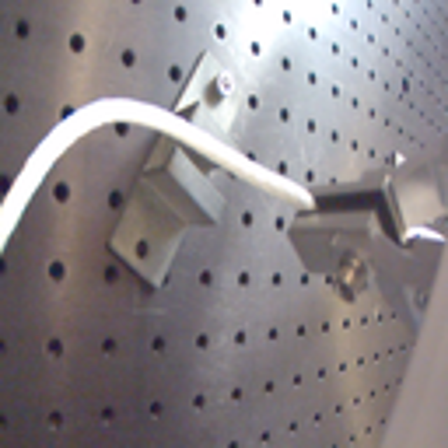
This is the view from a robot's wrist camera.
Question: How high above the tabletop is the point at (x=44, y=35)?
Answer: around 0.0cm

